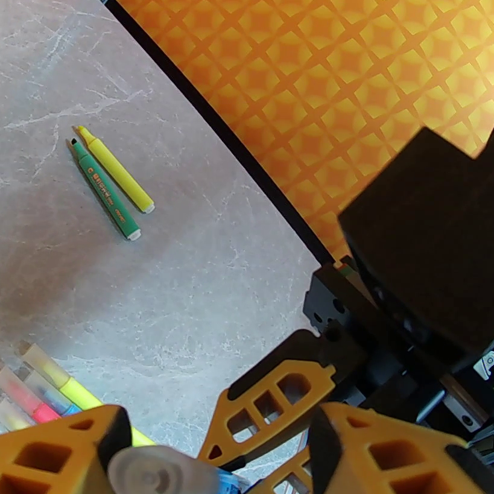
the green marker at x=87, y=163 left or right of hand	left
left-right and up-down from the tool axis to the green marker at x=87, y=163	left 0.104 metres and down 0.048 metres
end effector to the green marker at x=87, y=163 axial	0.317 metres
